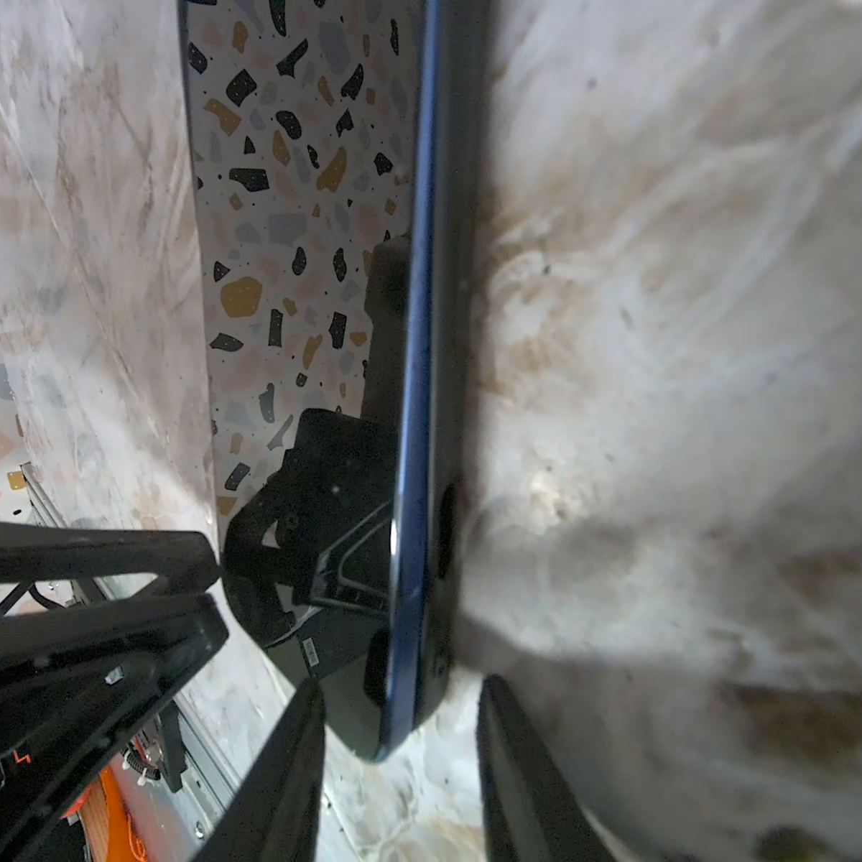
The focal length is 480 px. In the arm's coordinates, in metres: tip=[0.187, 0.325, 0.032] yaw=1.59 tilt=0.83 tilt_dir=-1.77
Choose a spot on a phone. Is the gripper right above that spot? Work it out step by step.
Phone: pixel (337, 558)
Spot straight below the gripper: (399, 702)
Error right in the image ~ -0.024 m
Error up in the image ~ 0.017 m
Image right, in the arm's axes = (cos(yaw), sin(yaw)) = (cos(1.59), sin(1.59)) = (-0.019, 1.000)
Image up, in the arm's axes = (-sin(yaw), cos(yaw)) = (-1.000, -0.019)
Move = error right * image right + error up * image up = -0.024 * (-0.019, 1.000) + 0.017 * (-1.000, -0.019) = (-0.017, -0.024) m
New position = tip + move = (0.187, 0.325) + (-0.017, -0.024) = (0.170, 0.301) m
Distance to move = sqrt((-0.017)**2 + (-0.024)**2) = 0.029 m
Lined up (within 0.02 m)? 0.029 >= 0.02, so no
